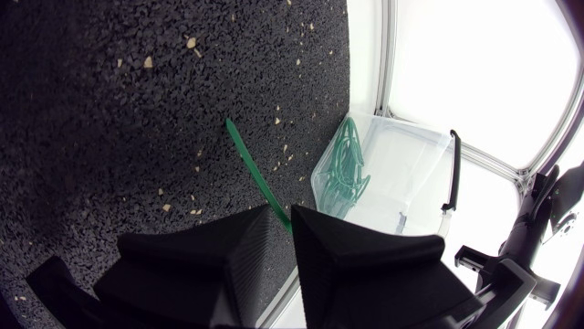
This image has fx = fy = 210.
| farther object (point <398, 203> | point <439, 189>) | point <439, 189> |
